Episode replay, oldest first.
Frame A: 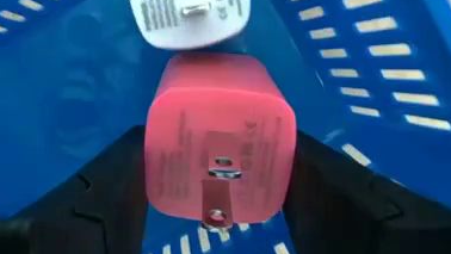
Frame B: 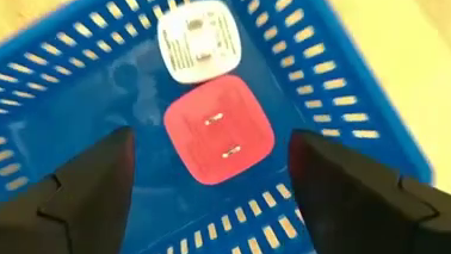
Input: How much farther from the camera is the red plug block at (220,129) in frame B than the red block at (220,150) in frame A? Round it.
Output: 5 centimetres.
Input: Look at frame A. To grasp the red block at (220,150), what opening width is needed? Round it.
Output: 3 centimetres.
